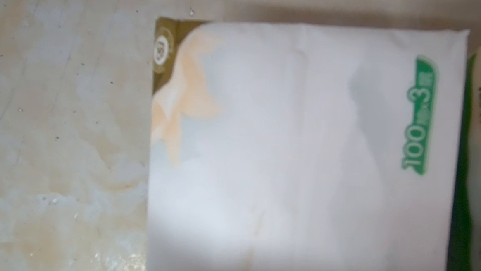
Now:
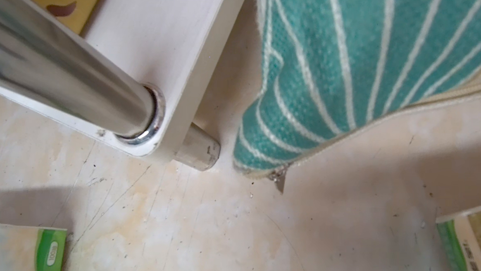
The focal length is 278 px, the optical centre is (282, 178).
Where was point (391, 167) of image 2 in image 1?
[390, 5]
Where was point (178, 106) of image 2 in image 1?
out of view
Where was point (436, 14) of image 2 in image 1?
out of view
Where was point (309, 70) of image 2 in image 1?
out of view
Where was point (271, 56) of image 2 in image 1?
out of view
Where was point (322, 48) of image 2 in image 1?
out of view
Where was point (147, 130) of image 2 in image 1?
out of view
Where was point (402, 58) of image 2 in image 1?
out of view
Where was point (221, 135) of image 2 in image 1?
out of view
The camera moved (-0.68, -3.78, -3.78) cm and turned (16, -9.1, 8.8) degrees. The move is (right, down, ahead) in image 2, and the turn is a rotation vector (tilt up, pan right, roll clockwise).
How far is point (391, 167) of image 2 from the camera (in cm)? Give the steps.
Same point in image 1: (390, 5)
Lens distortion: small, but non-square pixels can throw off triangulation
Estimated depth ≈ 16.9 cm
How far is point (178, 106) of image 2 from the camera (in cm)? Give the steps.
Same point in image 1: out of view, so can't triangulate
Estimated depth ≈ 13.7 cm
